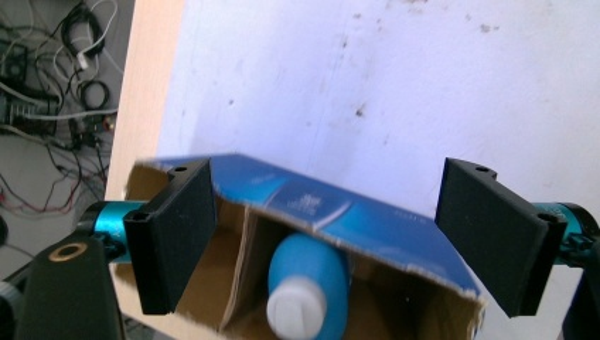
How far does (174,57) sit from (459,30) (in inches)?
12.97

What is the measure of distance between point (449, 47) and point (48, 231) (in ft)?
5.52

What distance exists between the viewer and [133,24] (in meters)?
0.41

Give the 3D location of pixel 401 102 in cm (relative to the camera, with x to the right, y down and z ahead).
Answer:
(10.7, -7.2, 32.6)

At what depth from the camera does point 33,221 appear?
4.437 feet

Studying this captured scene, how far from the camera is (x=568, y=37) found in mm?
284

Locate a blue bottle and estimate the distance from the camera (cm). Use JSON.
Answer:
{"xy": [312, 276], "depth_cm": 17.7}

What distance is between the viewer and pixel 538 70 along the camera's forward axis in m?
0.29

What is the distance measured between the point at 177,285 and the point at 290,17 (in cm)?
33.7

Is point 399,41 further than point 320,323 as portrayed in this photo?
Yes

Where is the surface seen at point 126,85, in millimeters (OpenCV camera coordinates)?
(-241, -117, 424)

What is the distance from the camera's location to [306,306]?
165 millimetres

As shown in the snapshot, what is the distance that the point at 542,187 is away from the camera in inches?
11.82

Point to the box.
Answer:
(312,203)

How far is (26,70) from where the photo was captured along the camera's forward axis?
1.26m

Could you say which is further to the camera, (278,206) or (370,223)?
(370,223)

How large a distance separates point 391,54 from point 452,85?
70 mm

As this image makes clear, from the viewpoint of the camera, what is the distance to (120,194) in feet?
1.47

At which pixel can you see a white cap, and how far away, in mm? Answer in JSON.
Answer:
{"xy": [296, 309], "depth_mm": 166}

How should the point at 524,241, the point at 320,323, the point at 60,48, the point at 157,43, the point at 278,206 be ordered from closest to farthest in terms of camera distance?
the point at 524,241, the point at 320,323, the point at 278,206, the point at 157,43, the point at 60,48
